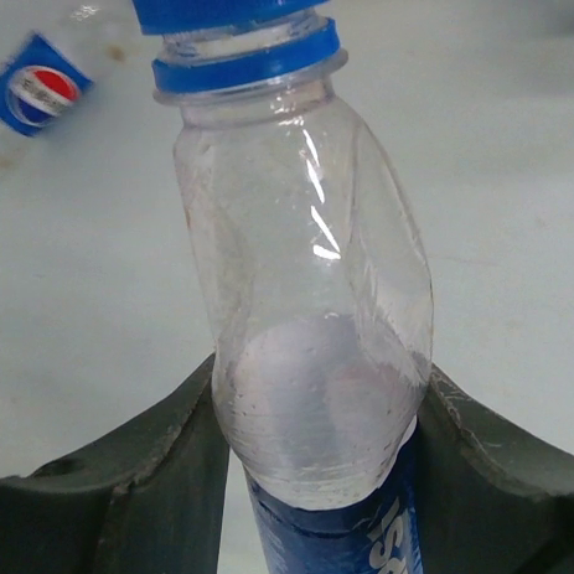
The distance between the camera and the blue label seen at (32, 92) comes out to 0.442 m.
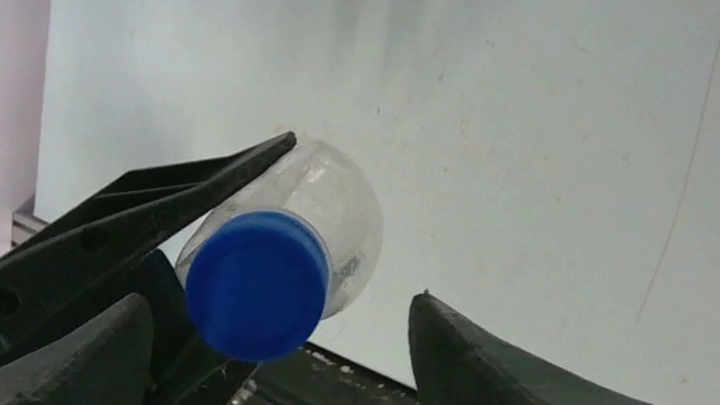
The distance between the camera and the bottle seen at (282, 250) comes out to 0.111 m.
